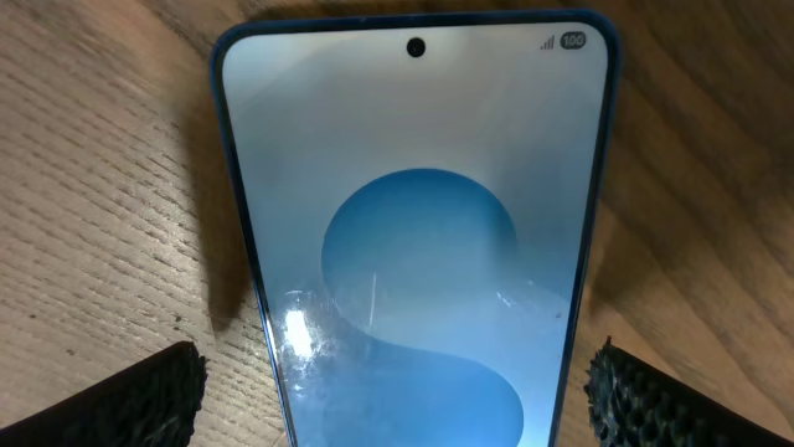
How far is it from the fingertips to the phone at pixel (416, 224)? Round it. 3 centimetres
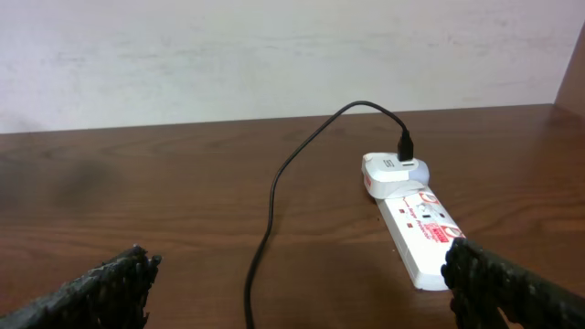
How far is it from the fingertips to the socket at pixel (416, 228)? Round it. 24 centimetres
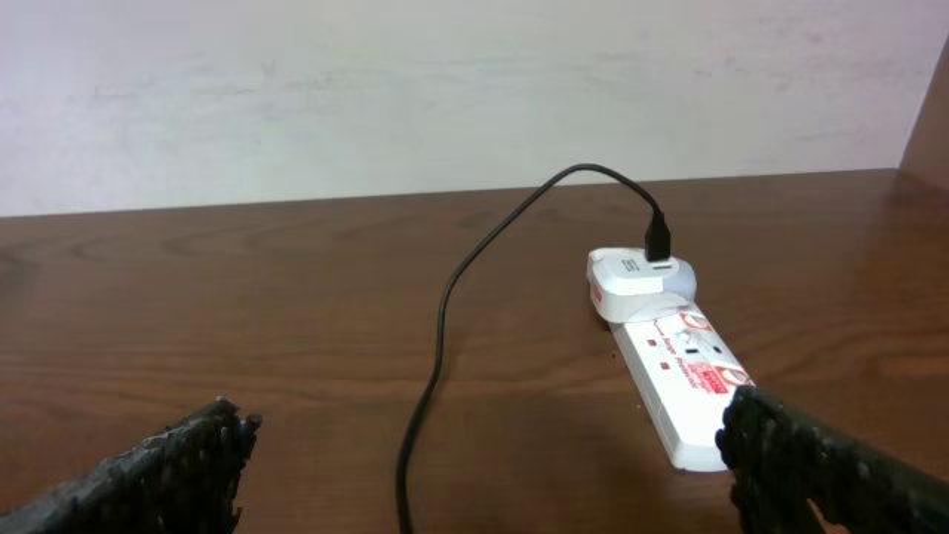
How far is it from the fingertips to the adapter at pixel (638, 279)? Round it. 26 centimetres
